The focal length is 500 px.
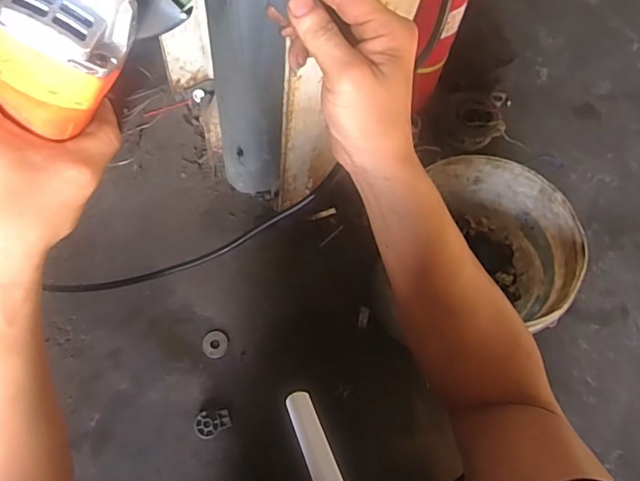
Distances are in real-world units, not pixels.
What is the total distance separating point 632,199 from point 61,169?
1120mm

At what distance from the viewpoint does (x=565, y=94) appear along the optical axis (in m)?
1.161

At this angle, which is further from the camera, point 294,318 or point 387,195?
point 294,318

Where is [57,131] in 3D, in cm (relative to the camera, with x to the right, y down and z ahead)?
(-14.4, -6.0, 26.2)

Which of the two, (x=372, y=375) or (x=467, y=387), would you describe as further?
(x=372, y=375)

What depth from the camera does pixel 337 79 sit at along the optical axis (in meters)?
0.304

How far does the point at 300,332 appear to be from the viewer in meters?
0.854

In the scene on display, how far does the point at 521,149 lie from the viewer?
108.8 cm

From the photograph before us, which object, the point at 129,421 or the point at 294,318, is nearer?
the point at 129,421

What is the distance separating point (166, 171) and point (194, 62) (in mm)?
239

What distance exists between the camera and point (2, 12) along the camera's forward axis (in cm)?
20.9

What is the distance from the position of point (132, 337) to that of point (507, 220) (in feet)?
2.161

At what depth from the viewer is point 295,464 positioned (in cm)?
76.5

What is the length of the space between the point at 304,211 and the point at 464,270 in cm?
58.0

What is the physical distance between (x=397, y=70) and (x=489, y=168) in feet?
1.617

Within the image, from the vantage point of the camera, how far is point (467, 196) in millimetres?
817

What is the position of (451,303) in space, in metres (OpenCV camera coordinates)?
(0.096, 0.047, 0.377)

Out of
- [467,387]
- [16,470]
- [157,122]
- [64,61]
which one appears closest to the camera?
[64,61]

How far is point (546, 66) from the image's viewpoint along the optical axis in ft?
3.886

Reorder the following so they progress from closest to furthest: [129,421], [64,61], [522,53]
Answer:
1. [64,61]
2. [129,421]
3. [522,53]

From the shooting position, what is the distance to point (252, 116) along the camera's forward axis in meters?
0.767

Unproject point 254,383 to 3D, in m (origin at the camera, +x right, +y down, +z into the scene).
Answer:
(-0.108, 0.234, 0.807)

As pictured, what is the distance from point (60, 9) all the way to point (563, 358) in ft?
3.032
